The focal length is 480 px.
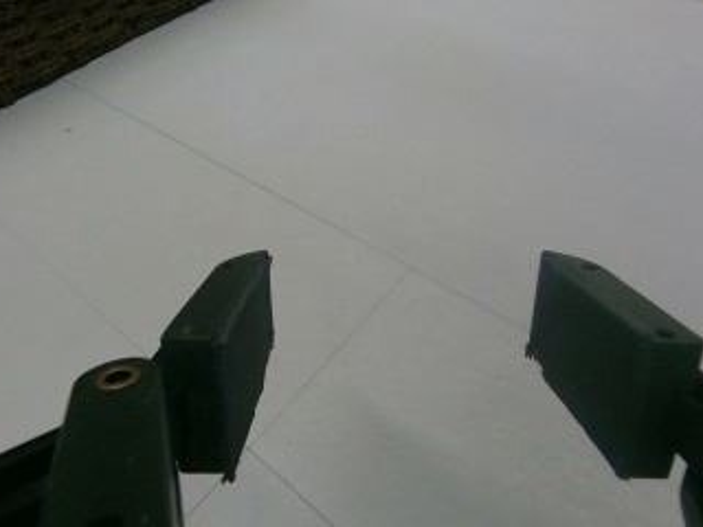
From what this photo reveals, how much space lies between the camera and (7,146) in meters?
0.28

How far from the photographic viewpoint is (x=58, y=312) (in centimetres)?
19.9

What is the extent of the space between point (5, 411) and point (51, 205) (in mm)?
111

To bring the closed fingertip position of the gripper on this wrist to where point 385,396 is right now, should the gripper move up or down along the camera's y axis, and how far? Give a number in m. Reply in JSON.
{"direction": "down", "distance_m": 0.039}

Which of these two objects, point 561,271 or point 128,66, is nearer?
point 561,271

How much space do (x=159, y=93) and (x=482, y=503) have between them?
287mm

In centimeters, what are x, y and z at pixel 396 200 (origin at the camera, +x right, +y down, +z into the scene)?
(2.1, -2.9, 22.3)

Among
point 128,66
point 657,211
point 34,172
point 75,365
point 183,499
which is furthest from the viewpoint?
point 128,66

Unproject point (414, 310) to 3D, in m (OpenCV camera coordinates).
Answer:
(0.024, 0.018, 0.185)

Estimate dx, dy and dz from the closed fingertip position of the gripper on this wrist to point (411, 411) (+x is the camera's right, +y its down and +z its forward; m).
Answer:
(0.009, 0.043, 0.047)

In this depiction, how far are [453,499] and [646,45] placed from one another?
0.970 feet

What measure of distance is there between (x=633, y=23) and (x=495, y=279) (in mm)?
238

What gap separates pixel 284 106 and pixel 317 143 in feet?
0.14

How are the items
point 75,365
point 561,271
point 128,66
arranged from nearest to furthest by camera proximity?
1. point 561,271
2. point 75,365
3. point 128,66

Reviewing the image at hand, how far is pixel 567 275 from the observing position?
0.288 feet

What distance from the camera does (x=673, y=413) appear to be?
69mm

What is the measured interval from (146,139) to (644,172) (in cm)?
26.0

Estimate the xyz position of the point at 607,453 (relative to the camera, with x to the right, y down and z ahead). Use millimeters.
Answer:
(42, 31, 77)

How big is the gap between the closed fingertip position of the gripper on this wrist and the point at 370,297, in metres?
0.08

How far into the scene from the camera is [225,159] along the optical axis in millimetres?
254

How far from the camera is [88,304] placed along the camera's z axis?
20.1 centimetres

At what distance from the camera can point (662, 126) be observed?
24.1 centimetres

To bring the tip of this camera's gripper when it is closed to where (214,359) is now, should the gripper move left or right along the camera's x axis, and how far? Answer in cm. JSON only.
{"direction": "left", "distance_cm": 3.0}

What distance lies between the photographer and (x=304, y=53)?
1.037 ft

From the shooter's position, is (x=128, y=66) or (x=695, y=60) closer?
(x=695, y=60)

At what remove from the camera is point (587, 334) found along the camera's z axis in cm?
8.2

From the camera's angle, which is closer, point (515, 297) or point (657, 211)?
point (515, 297)
